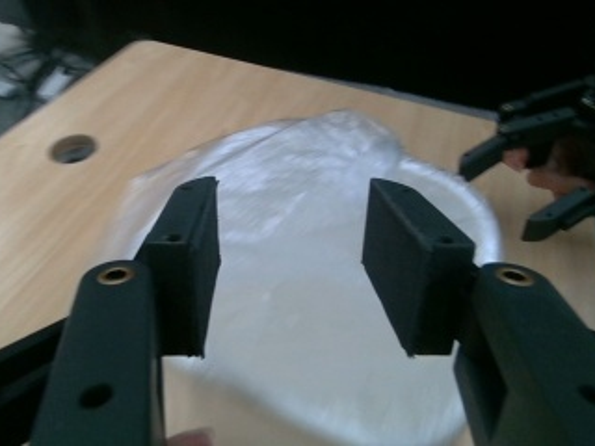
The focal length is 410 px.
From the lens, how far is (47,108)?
456mm

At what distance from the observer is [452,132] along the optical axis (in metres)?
0.48

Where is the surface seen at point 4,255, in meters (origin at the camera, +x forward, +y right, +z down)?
(0.317, -0.243, 0.027)

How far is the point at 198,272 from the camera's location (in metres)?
0.08

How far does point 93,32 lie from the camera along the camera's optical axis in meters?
1.38

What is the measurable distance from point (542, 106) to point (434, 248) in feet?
0.93

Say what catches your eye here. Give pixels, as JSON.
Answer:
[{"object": "bag", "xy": [294, 307]}]

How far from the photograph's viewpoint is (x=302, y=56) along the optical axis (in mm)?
1071

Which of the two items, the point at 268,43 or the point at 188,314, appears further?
the point at 268,43

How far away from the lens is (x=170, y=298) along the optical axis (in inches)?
3.13

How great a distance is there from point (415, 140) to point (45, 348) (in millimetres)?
450

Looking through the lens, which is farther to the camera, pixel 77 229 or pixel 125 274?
pixel 77 229

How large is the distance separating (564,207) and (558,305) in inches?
8.46

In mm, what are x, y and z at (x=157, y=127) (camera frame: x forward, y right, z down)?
(446, -159, -108)

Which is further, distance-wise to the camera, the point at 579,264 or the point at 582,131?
the point at 579,264

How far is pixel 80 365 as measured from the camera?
2.09 inches

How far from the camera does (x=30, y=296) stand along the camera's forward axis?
29.5 cm

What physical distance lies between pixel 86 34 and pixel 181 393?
5.440 ft
